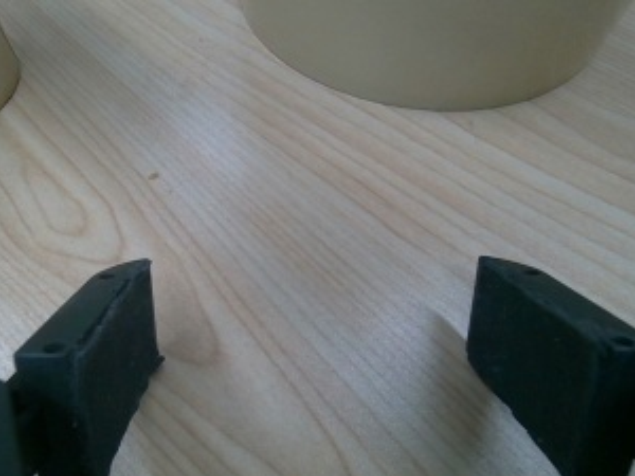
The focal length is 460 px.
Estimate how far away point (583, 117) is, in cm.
14.1
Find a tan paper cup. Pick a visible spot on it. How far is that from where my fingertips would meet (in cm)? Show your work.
Where the fingertips would meet: pixel (310, 280), depth ~ 11.2 cm
Tan paper cup: pixel (413, 53), depth ~ 12.7 cm
Forward = object depth - fingertip depth = 12.7 - 11.2 = 1.5 cm
Right of the fingertips ~ 3.0 cm
Down from the fingertips ~ -6.2 cm
Total distance = sqrt(forward**2 + right**2 + down**2) = sqrt(1.5**2 + 3.0**2 + (-6.2)**2) = 7.0 cm
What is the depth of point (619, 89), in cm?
14.7
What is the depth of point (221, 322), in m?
0.108
